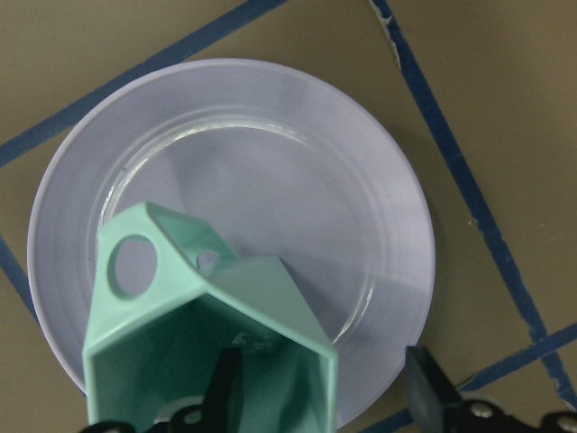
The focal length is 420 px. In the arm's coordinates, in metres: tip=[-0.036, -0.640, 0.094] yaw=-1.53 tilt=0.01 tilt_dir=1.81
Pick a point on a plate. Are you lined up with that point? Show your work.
Plate: pixel (251, 146)
Spot straight below the gripper: (323, 367)
Gap right in the picture ≈ -0.036 m
Gap up in the picture ≈ 0.090 m
Picture right, in the arm's axes = (cos(yaw), sin(yaw)) = (cos(-1.53), sin(-1.53)) = (0.041, -0.999)
Picture up, in the arm's axes = (-sin(yaw), cos(yaw)) = (0.999, 0.041)
Move = gap right × picture right + gap up × picture up = -0.036 × (0.041, -0.999) + 0.090 × (0.999, 0.041) = (0.088, 0.040) m
Goal = tip + move = (-0.036, -0.640) + (0.088, 0.040) = (0.052, -0.600) m
Distance to move = √(0.088² + 0.040²) = 0.097 m
Lined up (within 0.02 m)? 0.097 ≥ 0.02, so no
